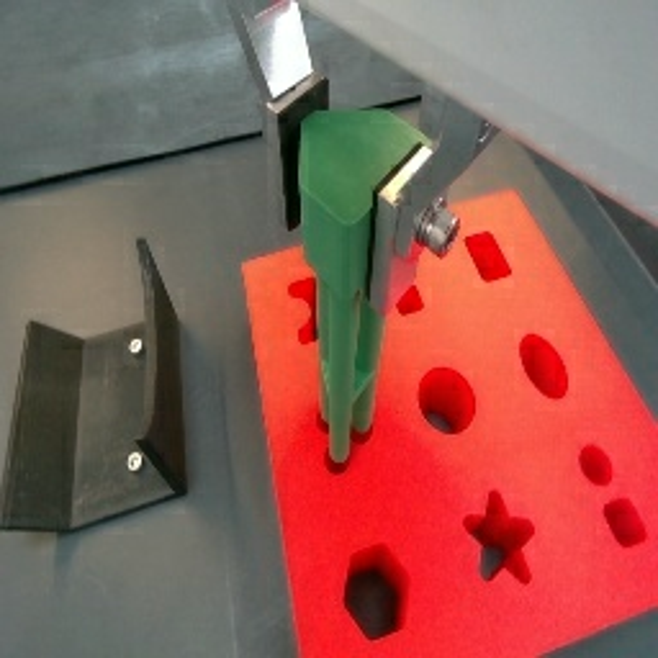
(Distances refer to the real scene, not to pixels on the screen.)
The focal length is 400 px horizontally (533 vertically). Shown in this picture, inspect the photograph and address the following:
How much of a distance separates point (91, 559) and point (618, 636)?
0.326m

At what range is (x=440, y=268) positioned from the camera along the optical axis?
0.294 meters

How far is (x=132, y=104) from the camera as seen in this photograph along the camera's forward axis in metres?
0.422

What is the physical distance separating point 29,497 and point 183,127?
305 millimetres

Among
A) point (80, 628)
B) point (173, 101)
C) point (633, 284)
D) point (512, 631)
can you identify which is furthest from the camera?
point (173, 101)

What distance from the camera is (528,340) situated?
0.888 ft

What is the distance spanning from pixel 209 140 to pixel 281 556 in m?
0.333

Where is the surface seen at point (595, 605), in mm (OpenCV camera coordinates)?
(136, 103, 197)

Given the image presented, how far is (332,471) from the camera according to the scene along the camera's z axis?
24.0cm

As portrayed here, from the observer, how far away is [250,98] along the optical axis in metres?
0.436

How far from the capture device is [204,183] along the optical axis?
41.4cm

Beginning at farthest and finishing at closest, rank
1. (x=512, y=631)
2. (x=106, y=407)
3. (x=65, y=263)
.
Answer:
(x=65, y=263) → (x=106, y=407) → (x=512, y=631)

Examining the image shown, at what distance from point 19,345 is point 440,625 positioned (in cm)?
35.5

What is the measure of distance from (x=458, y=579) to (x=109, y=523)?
22.4 centimetres

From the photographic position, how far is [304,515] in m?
0.220

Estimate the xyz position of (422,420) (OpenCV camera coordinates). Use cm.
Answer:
(6.1, 4.2, 24.3)

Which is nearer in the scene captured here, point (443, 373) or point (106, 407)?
point (443, 373)

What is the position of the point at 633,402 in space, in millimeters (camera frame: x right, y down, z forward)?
(191, 34, 244)

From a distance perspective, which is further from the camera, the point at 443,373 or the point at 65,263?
the point at 65,263

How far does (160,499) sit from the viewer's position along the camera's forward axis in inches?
10.62

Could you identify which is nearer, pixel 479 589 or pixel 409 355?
pixel 479 589

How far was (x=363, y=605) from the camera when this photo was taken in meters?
0.241

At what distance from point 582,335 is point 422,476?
5.36 inches
